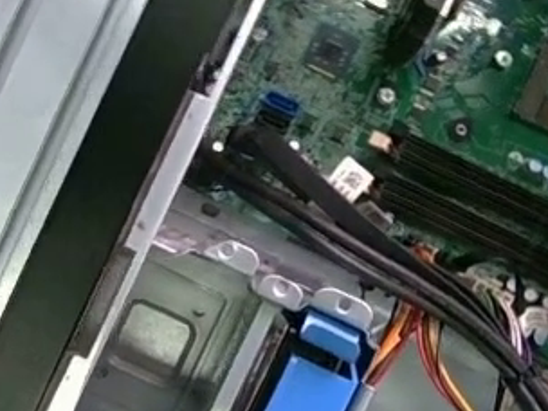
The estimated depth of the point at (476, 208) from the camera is 0.347 meters.
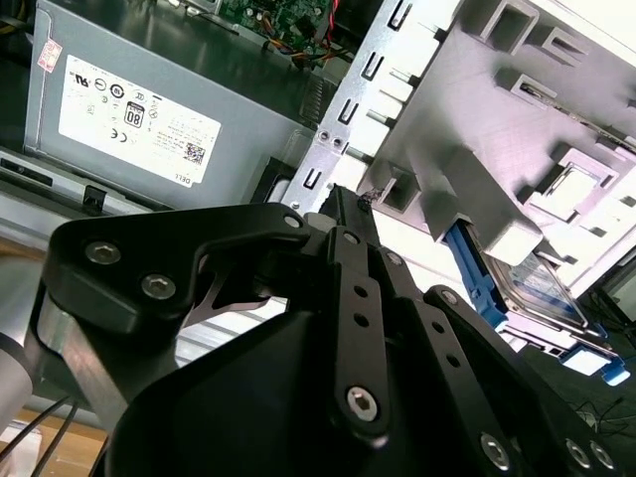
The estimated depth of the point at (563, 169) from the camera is 0.354 meters.
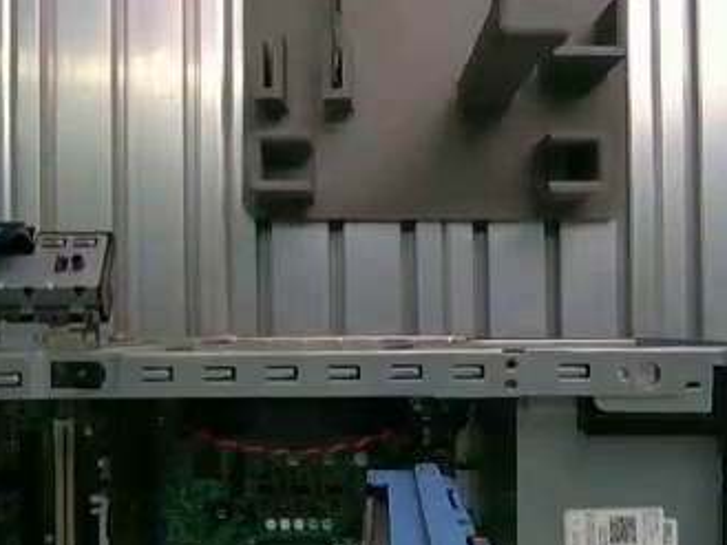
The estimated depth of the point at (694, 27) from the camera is 0.492 meters.
